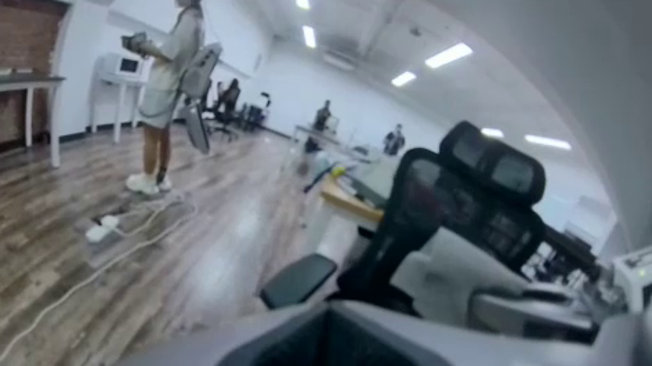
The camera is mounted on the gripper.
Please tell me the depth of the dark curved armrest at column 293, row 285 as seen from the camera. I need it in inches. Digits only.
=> 16.1
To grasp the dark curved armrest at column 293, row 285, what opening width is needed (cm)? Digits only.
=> 8.2
